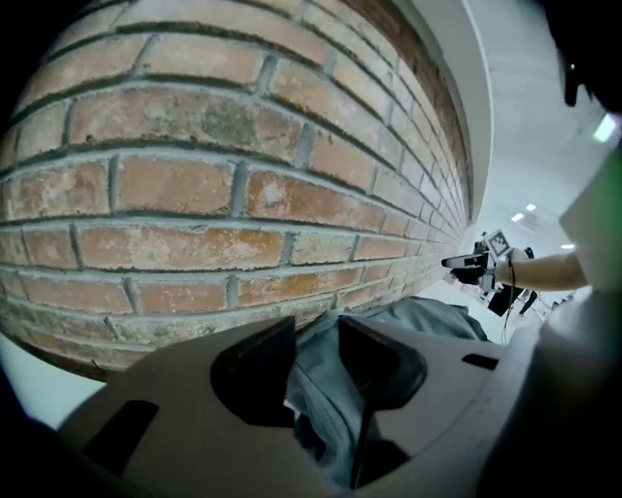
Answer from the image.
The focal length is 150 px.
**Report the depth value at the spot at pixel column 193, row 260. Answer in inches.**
4.8 in or so.

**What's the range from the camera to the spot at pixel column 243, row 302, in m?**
Somewhere near 0.173 m.

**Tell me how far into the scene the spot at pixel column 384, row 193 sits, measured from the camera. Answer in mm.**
I'd say 232 mm.

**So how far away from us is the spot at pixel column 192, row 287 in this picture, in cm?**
Roughly 13.0 cm from the viewpoint.

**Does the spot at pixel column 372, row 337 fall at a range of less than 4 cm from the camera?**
no

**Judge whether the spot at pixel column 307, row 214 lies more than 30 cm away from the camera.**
no

